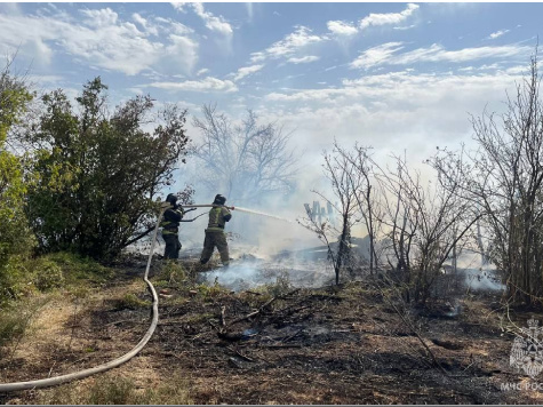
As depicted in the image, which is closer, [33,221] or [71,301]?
[71,301]

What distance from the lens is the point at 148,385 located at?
167 inches

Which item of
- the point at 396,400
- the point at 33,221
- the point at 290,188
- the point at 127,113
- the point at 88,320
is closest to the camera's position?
the point at 396,400

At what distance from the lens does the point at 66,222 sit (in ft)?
35.5

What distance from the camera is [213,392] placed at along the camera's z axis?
411 centimetres

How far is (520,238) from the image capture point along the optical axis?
7.34m

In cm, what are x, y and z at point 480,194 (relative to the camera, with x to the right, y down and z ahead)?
(306, -13, 763)

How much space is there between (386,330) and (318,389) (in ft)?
6.26

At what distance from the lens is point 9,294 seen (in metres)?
6.55

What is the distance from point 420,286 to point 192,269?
17.2 feet

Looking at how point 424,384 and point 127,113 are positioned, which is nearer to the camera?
point 424,384

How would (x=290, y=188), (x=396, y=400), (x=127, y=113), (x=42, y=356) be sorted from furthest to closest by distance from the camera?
(x=290, y=188), (x=127, y=113), (x=42, y=356), (x=396, y=400)

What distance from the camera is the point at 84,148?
36.5 feet

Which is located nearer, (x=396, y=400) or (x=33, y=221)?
(x=396, y=400)

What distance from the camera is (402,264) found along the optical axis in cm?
798

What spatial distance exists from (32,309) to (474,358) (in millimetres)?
4916

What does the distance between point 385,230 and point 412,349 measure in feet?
11.5

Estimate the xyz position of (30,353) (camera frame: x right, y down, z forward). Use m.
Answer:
(-2.45, 1.53, 5.09)

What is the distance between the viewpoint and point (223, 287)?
356 inches

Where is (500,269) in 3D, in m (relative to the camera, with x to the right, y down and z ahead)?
(3.47, 1.00, 7.94)

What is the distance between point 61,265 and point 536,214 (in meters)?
8.27

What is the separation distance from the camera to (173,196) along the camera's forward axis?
12797mm

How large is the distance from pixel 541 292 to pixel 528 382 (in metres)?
3.15
